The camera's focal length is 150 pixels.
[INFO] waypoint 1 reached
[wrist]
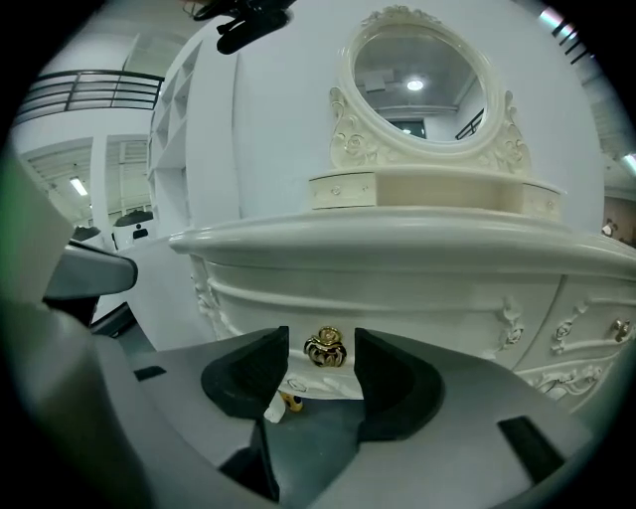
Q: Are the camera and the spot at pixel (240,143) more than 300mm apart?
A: Yep
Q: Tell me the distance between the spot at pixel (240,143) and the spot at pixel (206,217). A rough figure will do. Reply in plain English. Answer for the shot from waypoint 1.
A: The estimated distance from the spot at pixel (206,217) to the spot at pixel (240,143) is 398mm.
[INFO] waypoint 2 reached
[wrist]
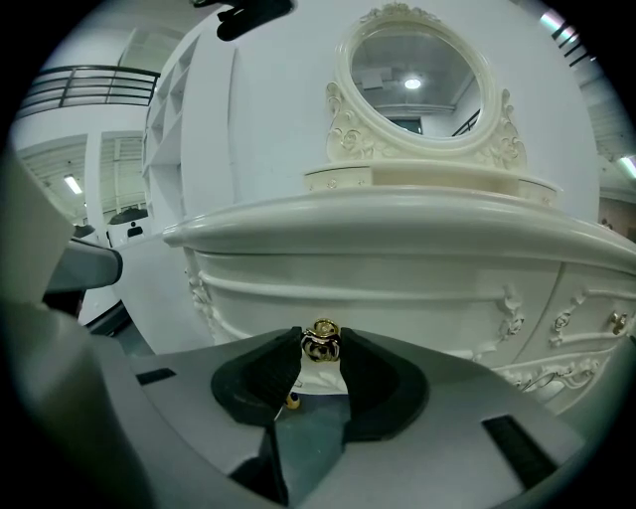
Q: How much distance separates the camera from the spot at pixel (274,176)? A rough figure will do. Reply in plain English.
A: The distance from the camera to the spot at pixel (274,176) comes out to 553mm.
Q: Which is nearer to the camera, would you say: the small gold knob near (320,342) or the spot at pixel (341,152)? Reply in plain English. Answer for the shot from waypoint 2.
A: Out of the small gold knob near (320,342) and the spot at pixel (341,152), closest to the camera is the small gold knob near (320,342).
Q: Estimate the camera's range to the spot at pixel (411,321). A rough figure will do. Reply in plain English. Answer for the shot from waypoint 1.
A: The depth of the spot at pixel (411,321) is 93mm.
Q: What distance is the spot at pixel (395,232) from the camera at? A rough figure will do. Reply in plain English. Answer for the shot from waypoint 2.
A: Looking through the camera, the spot at pixel (395,232) is about 61mm away.
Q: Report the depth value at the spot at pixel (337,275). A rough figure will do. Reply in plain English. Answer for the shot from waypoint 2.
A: The distance from the camera to the spot at pixel (337,275) comes out to 98mm.
